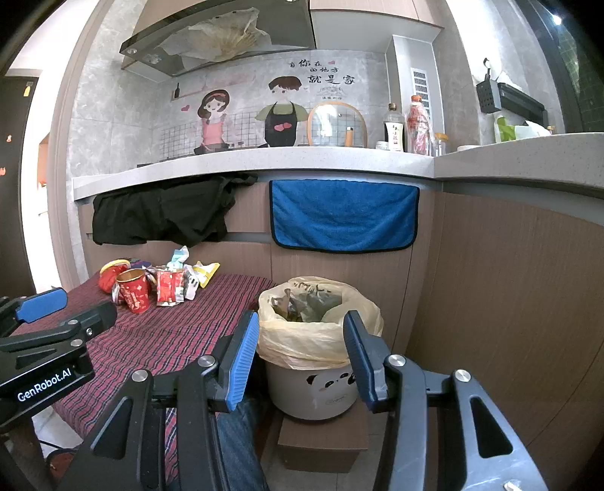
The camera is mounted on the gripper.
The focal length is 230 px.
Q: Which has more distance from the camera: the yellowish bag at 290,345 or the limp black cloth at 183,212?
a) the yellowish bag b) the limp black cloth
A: b
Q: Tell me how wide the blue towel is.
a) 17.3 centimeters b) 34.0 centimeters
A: a
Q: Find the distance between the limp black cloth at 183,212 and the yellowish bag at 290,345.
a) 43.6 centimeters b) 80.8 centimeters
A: a
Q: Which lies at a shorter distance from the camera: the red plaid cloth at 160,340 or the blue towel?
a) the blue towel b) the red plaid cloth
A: b
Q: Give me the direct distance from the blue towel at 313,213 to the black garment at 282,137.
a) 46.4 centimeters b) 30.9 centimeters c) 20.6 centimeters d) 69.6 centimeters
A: d
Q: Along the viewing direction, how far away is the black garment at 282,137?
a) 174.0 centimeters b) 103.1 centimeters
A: b
